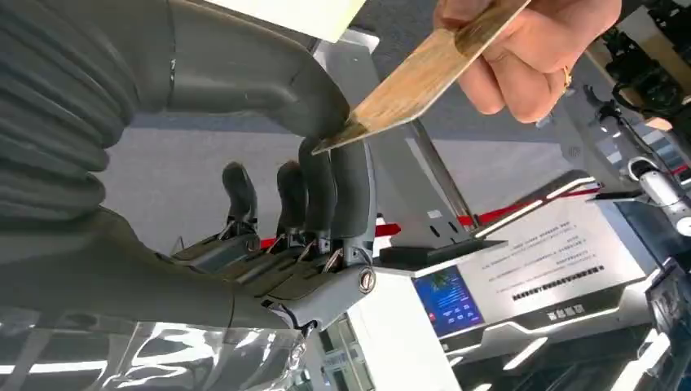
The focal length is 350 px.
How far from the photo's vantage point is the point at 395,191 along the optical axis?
127.4 cm

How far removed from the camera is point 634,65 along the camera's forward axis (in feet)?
5.224

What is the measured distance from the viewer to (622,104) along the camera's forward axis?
164.8 cm

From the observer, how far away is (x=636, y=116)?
1640 millimetres

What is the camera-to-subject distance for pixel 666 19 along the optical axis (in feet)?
5.052

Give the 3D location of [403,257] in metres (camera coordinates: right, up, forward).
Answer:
(0.184, -0.188, 1.124)

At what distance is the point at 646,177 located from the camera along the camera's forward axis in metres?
1.500

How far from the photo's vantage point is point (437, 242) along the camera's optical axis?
111.3 cm

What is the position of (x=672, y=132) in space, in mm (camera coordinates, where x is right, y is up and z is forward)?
(1372, 276, 1467)

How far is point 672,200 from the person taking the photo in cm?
146.6

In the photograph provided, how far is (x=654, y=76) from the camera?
59.27 inches
